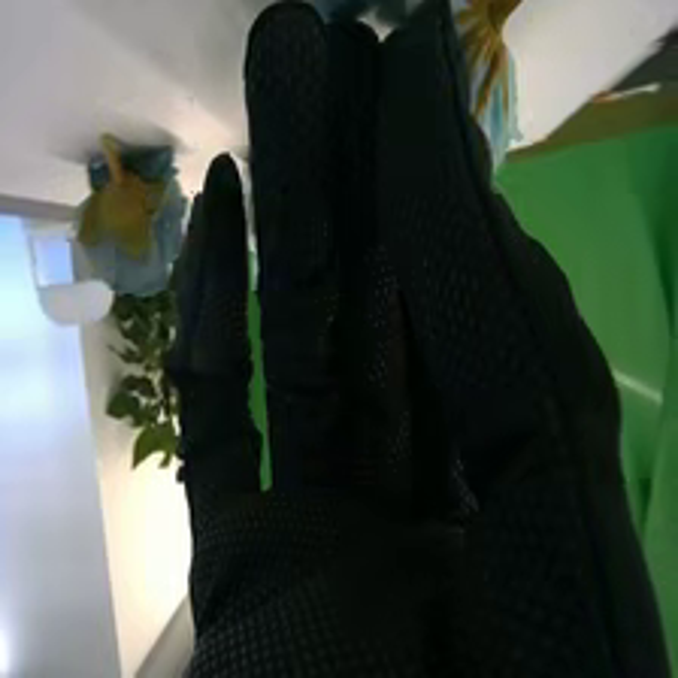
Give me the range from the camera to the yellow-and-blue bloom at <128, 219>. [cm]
Looking through the camera, the yellow-and-blue bloom at <128, 219> is about 14 cm away.

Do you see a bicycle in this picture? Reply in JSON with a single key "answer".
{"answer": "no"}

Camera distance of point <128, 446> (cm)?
The camera sees point <128, 446> at a depth of 279 cm.

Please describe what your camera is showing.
A black, textured glove-like gripper fills the middle of the view, with blue and yellow flower-like objects, leaves, a bright green surface and pale surfaces around it.

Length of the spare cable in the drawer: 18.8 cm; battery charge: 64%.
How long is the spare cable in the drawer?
18.8 cm

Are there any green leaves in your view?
Yes, there are.

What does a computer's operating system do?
It manages the computer's hardware and lets other programs run on it.

